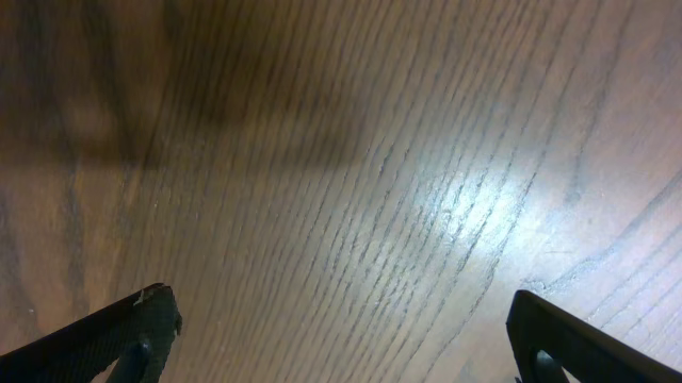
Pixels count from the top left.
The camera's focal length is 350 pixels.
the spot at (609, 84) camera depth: 0.139 meters
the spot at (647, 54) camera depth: 0.136 meters
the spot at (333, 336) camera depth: 0.170 meters
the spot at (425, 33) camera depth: 0.125 meters
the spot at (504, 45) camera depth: 0.129 meters
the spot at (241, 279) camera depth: 0.153 meters
